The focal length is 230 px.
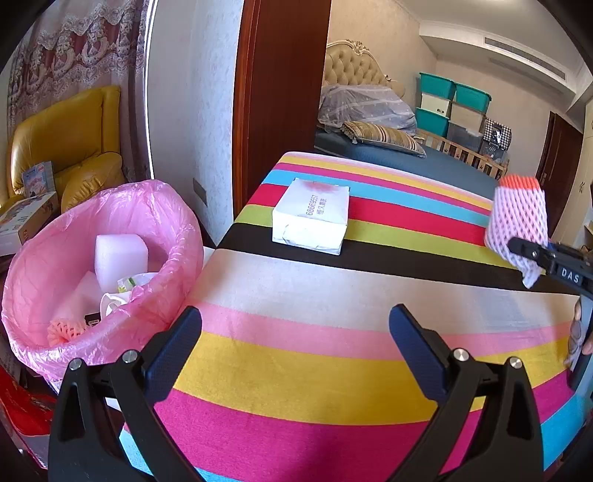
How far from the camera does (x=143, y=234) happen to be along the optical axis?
0.837 feet

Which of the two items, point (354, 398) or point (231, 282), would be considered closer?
point (354, 398)

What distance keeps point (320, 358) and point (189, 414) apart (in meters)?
0.088

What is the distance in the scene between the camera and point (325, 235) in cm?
20.1

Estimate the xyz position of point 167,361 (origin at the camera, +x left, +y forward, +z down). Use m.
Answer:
(0.049, 0.069, 0.045)

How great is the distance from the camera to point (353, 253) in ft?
0.717

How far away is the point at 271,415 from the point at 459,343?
151 mm

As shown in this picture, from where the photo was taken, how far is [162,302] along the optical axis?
0.419ft

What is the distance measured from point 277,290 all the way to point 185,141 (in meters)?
1.354

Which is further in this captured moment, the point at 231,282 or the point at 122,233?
the point at 122,233

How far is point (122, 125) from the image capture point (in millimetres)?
965

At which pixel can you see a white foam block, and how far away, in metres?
[120, 256], 0.212 metres

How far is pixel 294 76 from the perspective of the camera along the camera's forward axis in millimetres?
535

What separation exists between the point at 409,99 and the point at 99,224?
12.676 ft

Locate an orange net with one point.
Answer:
[63,332]

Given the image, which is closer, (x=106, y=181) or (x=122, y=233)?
(x=122, y=233)

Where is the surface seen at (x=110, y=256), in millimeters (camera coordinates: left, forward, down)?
(219, 204, 16)

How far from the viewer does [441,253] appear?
0.758 ft

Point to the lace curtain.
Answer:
(74, 45)

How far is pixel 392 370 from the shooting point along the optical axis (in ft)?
0.407
